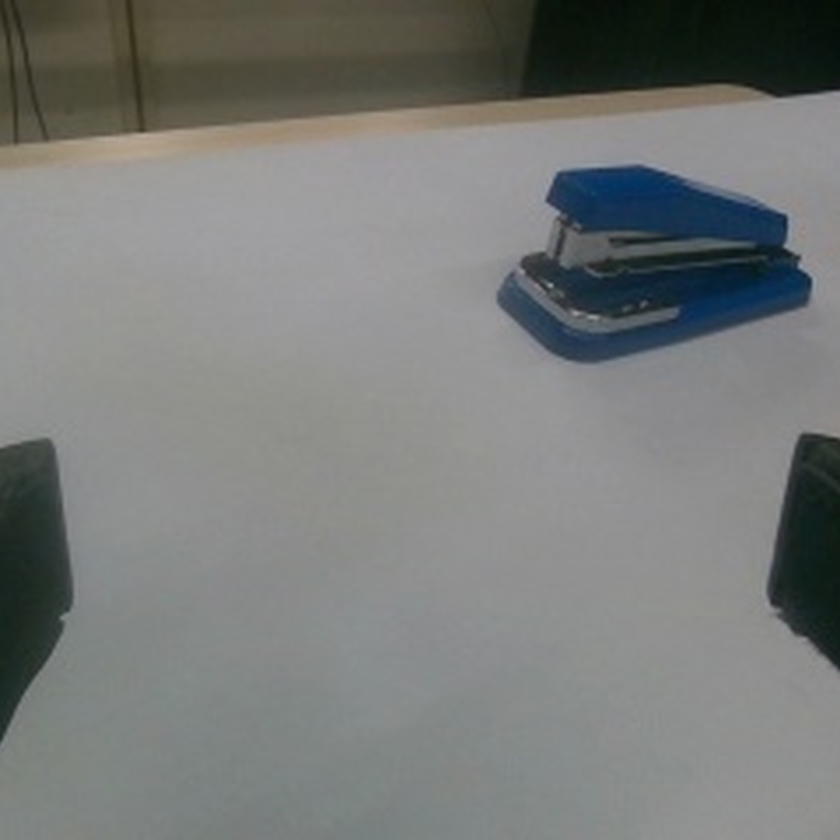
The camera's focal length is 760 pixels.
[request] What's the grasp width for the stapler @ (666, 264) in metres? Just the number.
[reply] 0.067
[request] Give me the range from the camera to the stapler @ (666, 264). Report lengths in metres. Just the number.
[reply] 0.291
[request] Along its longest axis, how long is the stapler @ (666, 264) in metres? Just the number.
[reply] 0.114
